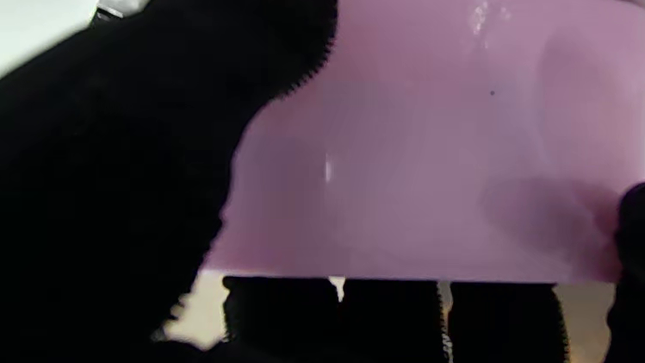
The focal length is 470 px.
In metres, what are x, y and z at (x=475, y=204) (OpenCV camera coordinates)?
(0.031, 0.005, 0.091)

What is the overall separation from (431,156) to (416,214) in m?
0.012

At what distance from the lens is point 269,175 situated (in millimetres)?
89

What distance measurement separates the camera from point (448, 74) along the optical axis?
0.087 m

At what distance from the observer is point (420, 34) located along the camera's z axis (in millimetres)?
86

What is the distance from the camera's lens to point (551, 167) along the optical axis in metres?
0.091

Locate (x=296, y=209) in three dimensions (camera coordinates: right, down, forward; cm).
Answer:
(-0.4, 0.5, 9.0)

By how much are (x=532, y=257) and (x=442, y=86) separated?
4.0 centimetres

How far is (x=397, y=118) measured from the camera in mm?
88

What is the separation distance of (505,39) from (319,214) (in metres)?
0.050

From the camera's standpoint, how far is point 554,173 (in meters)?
0.091

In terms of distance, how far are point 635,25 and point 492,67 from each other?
3.8 cm

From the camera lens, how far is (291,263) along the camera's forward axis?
0.299 feet

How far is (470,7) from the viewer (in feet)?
0.282

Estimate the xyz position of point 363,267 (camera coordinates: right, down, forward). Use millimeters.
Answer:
(8, 16, 92)

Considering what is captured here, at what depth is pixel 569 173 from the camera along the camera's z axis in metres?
0.091
